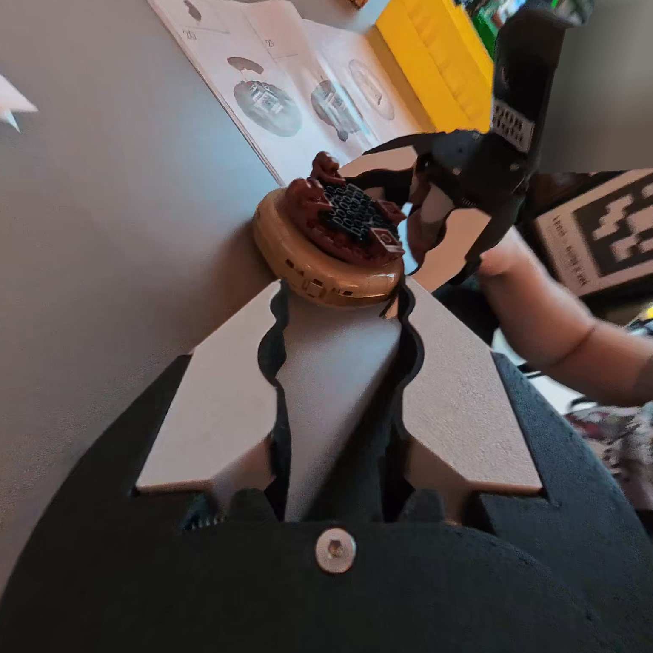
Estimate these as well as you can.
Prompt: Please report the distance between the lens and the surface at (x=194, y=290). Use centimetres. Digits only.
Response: 18.2

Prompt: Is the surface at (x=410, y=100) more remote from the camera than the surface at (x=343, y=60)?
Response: Yes

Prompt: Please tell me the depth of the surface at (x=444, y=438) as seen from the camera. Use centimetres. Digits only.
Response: 7.0

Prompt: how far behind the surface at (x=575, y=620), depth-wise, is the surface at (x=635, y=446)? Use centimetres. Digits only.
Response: 23.4

